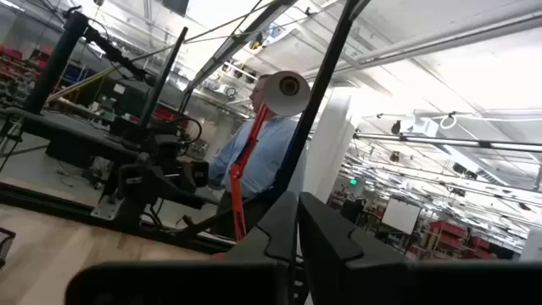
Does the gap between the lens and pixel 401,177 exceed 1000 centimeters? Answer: No.
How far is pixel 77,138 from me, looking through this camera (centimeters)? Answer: About 143.4 centimeters.
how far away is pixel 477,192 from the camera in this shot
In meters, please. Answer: About 5.152 meters.
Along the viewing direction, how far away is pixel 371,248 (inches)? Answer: About 2.5 inches.
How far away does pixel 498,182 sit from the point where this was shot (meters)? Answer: About 4.993 meters.
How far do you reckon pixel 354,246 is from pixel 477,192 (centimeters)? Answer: About 647.4 centimeters.
